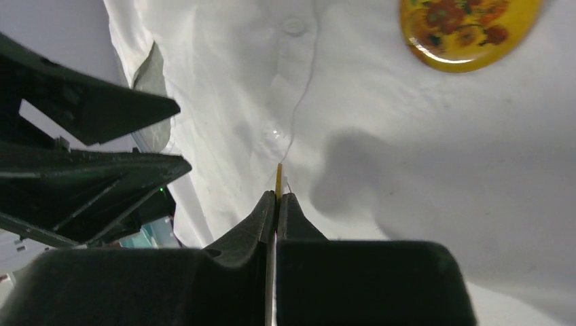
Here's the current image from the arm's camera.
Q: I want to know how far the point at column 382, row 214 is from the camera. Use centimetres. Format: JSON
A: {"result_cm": 15.7}
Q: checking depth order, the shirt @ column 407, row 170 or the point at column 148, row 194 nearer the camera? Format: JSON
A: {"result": "shirt @ column 407, row 170"}
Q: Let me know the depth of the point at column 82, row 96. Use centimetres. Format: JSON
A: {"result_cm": 19.2}
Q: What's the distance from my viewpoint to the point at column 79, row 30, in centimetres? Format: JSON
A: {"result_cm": 54.8}
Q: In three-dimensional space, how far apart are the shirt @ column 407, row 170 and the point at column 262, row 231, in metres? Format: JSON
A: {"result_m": 0.080}
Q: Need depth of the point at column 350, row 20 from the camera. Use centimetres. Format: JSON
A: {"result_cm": 13.6}
